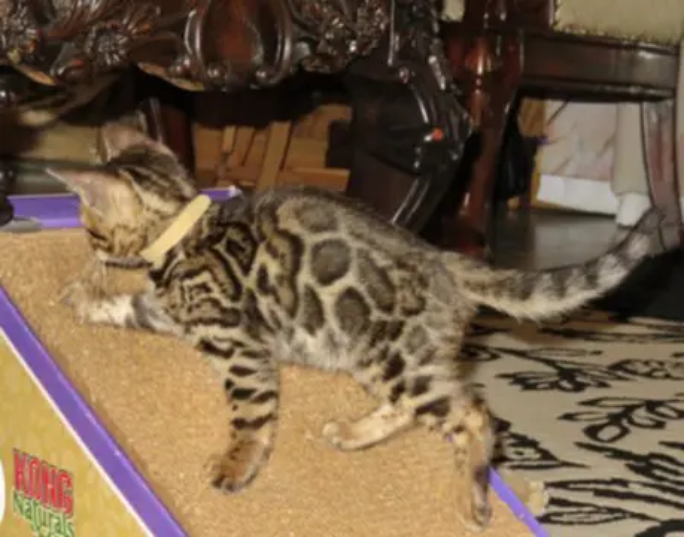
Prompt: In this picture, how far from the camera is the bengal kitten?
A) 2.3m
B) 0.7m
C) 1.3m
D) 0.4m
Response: C

